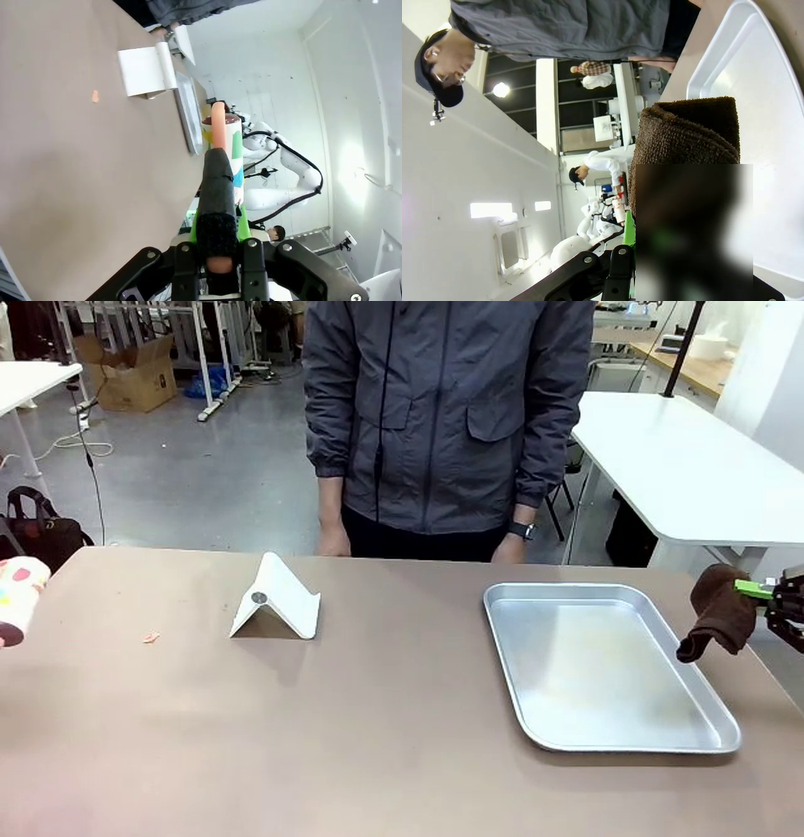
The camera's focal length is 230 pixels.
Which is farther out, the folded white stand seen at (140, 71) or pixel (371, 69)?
pixel (371, 69)
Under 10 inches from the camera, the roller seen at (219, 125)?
yes
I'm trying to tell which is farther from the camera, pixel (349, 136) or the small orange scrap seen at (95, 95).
pixel (349, 136)
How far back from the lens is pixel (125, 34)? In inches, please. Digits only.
18.0
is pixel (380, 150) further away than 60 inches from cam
yes
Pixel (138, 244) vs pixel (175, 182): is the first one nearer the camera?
yes
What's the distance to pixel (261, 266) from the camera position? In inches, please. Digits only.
3.5
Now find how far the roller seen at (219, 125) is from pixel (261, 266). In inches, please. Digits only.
4.6
